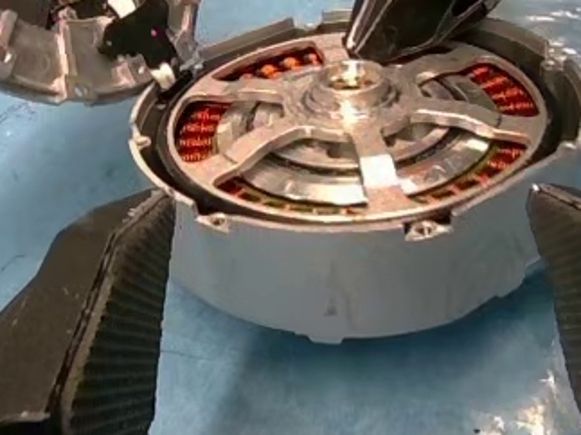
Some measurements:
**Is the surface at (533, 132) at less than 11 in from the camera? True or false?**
True.

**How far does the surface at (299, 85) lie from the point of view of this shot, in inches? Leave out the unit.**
6.1

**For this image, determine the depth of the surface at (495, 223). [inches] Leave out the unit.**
4.8

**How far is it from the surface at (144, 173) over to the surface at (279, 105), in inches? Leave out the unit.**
1.3

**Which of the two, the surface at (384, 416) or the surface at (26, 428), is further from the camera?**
surface at (384, 416)

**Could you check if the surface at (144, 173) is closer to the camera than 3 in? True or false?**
False.

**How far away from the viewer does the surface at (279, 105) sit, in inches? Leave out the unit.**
6.1

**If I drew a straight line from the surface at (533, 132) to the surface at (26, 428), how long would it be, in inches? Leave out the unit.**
4.3

